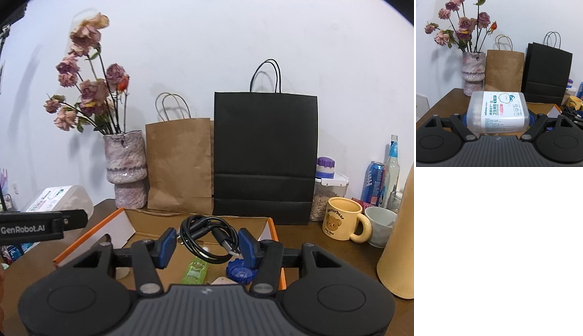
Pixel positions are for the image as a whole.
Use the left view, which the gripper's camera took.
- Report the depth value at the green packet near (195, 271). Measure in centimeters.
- 27.2 cm
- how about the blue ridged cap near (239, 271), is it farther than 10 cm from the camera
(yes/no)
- yes
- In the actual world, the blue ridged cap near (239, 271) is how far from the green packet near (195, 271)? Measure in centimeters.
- 6.9 cm
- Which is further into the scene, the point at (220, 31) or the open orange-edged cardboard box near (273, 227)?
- the point at (220, 31)
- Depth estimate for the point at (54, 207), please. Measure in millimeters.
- 139 mm
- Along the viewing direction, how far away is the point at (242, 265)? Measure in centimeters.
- 29.5 cm
